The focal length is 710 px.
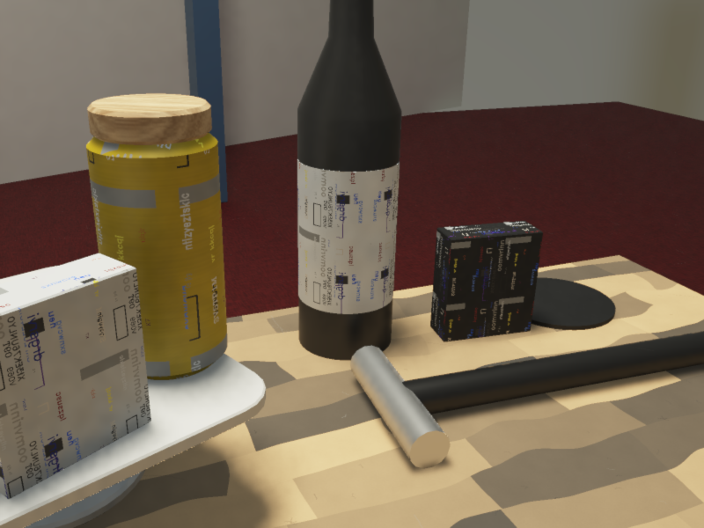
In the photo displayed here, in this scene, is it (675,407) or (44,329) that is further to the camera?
(675,407)

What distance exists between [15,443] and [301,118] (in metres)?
0.296

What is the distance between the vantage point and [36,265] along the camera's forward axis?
8.289 feet

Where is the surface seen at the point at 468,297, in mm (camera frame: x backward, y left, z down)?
(-574, -94, 27)

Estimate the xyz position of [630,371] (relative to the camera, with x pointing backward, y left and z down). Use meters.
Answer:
(-0.524, -0.204, 0.079)

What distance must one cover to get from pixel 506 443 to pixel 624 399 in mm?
111

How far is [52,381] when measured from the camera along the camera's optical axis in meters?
0.293

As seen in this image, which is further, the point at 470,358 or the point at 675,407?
the point at 470,358

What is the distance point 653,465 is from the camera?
441 mm

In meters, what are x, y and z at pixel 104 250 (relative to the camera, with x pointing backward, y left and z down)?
(-0.354, 0.123, -0.007)

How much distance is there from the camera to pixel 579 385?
0.513 m

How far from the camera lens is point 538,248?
576 millimetres

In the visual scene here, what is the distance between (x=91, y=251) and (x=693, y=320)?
2.400 metres

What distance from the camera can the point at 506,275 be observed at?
577 mm

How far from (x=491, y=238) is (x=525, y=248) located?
33 mm

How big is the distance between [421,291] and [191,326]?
34.5 centimetres

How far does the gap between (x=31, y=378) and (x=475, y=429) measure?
0.289 meters

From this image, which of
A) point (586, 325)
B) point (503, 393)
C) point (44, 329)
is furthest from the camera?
point (586, 325)

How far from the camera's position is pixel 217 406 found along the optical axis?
1.171 feet

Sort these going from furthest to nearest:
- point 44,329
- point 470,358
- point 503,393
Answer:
1. point 470,358
2. point 503,393
3. point 44,329

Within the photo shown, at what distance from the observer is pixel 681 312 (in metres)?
0.646

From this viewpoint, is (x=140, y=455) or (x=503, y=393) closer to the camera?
(x=140, y=455)

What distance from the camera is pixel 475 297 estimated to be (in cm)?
57.6
